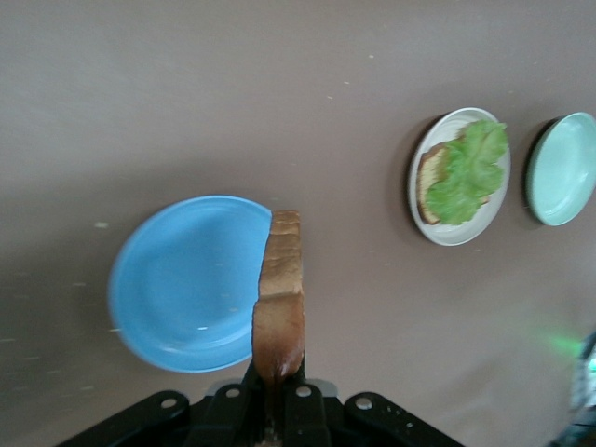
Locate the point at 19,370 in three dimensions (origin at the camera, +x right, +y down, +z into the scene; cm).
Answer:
(-26.7, 13.5, 33.9)

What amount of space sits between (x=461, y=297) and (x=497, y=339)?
0.17 metres

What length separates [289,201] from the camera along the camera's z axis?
0.43 m

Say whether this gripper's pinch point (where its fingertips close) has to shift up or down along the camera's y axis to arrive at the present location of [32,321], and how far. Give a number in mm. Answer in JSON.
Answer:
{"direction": "down", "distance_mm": 26}

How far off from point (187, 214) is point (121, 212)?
2.44 inches

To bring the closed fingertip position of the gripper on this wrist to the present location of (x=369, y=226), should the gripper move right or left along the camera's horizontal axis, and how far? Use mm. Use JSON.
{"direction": "right", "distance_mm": 103}

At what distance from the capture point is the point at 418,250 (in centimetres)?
54.9

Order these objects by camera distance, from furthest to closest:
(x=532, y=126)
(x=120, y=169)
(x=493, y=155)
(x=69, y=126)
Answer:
(x=532, y=126), (x=493, y=155), (x=120, y=169), (x=69, y=126)

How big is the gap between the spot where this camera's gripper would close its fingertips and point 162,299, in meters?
0.26

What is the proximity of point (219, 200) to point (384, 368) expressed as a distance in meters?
0.39

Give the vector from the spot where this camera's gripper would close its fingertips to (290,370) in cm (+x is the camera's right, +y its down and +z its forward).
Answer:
(0.6, -1.2, -3.7)

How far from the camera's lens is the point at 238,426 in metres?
0.10

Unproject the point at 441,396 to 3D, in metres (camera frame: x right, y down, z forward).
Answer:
(0.259, 0.311, 0.661)

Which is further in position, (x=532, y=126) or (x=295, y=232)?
(x=532, y=126)

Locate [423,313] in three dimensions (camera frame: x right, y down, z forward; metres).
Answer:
(0.199, 0.140, 0.587)

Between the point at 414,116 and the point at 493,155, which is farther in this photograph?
the point at 493,155

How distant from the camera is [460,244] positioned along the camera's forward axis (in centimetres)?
58.8

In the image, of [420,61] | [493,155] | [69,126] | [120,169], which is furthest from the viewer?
[493,155]

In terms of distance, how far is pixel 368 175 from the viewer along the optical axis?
47.4cm

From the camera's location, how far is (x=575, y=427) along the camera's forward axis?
3.211 ft

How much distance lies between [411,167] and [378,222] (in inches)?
3.53

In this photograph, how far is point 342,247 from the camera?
1.582ft

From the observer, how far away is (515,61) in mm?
552

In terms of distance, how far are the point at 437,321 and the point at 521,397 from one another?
395 mm

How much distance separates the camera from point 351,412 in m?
0.11

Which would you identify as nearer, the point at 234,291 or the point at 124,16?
the point at 124,16

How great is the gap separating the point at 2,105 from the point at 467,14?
0.55 meters
